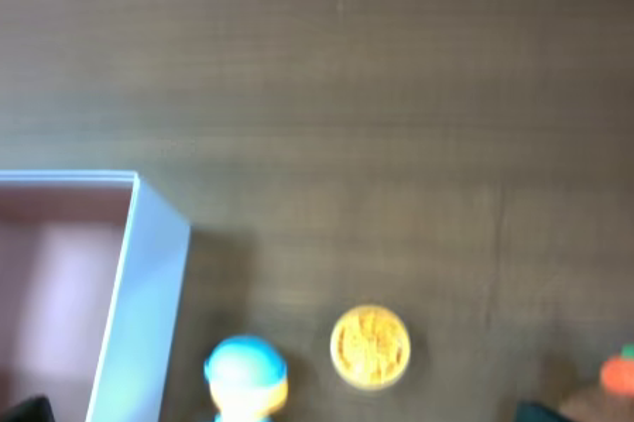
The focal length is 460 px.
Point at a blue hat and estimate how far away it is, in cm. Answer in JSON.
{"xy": [244, 364], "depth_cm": 28.8}
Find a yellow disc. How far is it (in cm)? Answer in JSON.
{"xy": [370, 339], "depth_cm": 30.2}
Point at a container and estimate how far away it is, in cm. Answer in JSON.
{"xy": [16, 308], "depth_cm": 38.4}
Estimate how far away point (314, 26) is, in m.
0.421
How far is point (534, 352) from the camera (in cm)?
30.3
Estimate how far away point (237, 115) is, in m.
0.406
